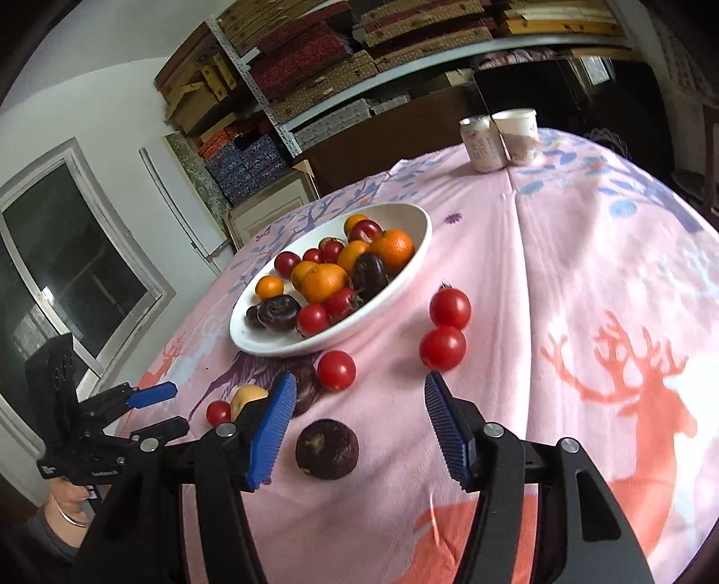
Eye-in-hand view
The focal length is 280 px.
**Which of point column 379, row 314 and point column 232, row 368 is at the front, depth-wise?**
That's point column 379, row 314.

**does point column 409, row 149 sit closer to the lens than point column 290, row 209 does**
Yes.

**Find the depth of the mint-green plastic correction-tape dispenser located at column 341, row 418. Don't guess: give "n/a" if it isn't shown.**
n/a

